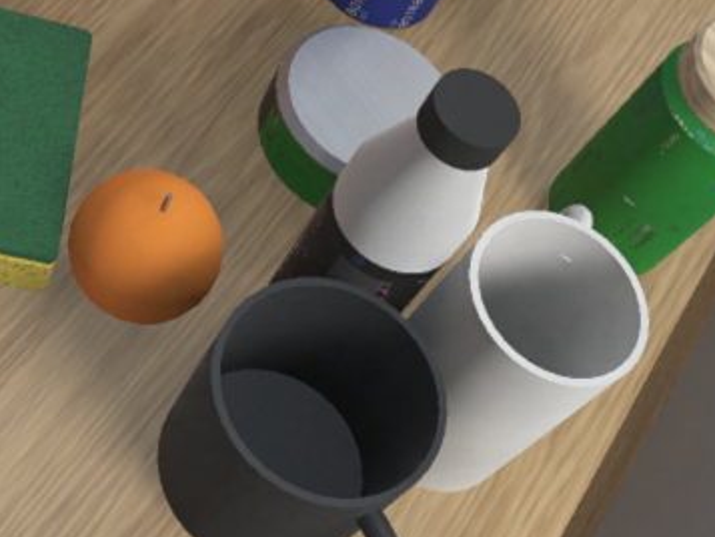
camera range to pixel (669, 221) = 0.57 meters.
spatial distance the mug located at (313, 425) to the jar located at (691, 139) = 0.19 meters.
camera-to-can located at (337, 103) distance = 0.56 meters.
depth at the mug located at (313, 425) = 0.51 meters.
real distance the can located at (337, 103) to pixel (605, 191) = 0.12 meters.
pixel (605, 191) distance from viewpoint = 0.57 meters.
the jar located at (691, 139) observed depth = 0.53 meters.
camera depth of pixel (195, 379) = 0.45 meters.
